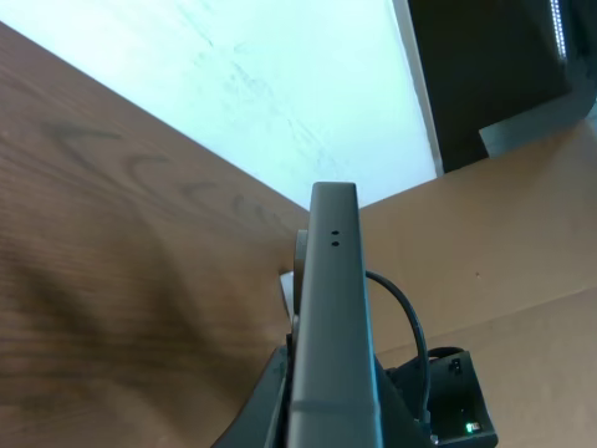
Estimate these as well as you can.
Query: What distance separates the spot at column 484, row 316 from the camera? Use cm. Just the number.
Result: 100
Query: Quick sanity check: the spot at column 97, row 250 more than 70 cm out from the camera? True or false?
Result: false
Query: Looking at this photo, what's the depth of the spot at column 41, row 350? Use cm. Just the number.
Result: 33
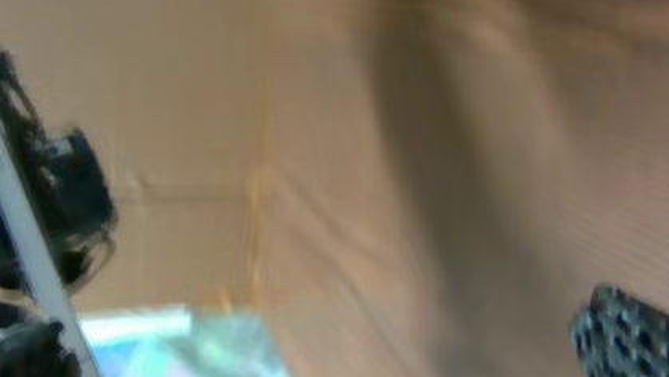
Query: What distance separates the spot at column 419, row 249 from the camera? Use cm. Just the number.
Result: 39
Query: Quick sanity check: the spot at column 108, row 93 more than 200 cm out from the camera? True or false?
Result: false
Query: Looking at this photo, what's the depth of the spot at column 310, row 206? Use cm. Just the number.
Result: 60
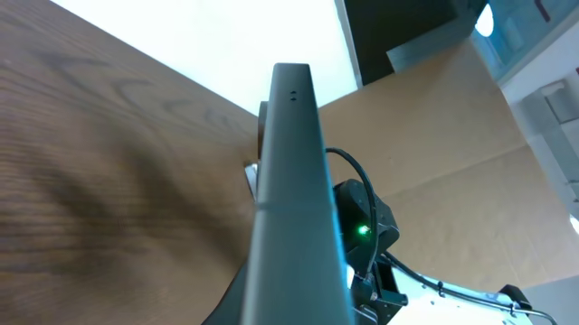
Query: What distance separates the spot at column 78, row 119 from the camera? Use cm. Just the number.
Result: 36
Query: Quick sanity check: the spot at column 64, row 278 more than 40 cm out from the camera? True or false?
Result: false
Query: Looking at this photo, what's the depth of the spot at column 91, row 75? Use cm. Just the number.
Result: 41
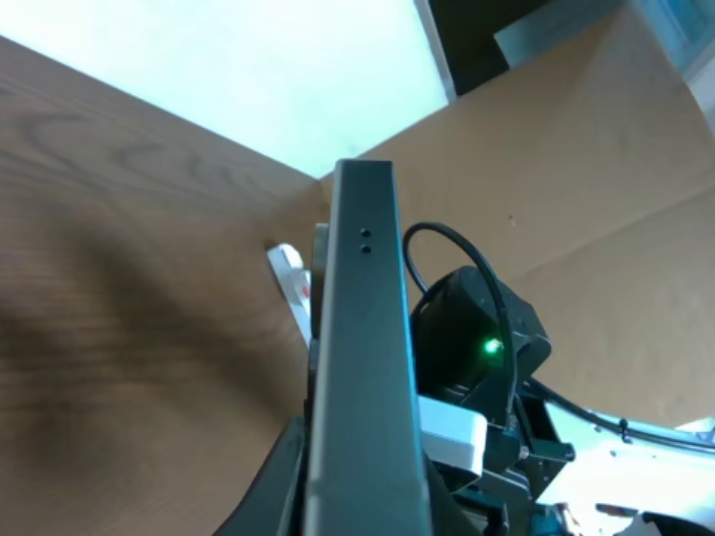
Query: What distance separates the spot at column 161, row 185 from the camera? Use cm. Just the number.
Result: 58
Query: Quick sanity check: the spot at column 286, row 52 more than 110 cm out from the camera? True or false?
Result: false
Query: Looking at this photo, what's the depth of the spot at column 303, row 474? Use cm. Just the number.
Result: 7
